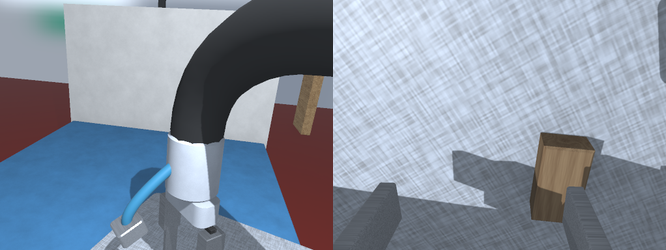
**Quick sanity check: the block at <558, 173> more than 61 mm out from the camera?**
Yep

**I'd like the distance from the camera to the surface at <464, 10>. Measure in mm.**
131

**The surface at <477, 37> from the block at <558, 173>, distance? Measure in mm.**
88

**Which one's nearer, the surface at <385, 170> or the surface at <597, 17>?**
surface at <597, 17>

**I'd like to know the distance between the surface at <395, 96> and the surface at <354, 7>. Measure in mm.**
51

